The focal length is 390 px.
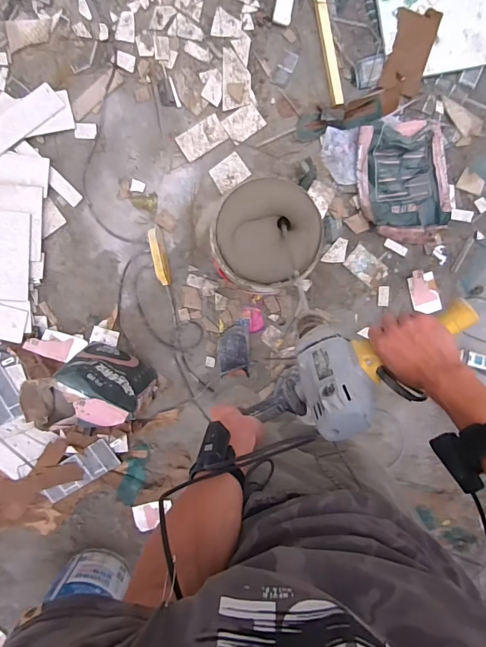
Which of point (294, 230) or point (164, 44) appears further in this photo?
point (164, 44)

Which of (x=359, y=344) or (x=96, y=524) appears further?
(x=96, y=524)

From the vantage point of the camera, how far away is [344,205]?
145.9 centimetres

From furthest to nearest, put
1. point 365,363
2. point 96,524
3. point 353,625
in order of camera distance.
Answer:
point 96,524 > point 365,363 > point 353,625

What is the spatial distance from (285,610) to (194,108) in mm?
1495

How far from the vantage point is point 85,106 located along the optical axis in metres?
1.350

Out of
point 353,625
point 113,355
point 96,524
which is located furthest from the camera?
point 96,524

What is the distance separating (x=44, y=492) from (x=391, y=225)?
1.609 meters

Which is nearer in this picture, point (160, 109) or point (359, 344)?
point (359, 344)

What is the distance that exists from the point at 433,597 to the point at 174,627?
0.626ft

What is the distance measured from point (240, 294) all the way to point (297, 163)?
51.9cm

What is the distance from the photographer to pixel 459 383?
46.6cm

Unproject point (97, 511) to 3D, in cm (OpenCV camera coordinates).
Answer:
(-55.1, 71.3, 147.4)

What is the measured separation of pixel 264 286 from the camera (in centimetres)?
111.1

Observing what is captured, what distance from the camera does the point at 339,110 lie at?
140.3 cm

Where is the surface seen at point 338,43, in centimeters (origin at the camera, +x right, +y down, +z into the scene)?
(34.3, -100.5, 139.4)

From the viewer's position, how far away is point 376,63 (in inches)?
55.26

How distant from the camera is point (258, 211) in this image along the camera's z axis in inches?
43.18

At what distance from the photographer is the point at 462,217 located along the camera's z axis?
147.5 centimetres

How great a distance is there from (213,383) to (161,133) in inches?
36.24

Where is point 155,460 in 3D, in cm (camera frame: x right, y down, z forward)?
(-33.0, 52.1, 147.5)

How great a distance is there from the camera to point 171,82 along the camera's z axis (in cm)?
136.6

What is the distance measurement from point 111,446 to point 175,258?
28.77 inches
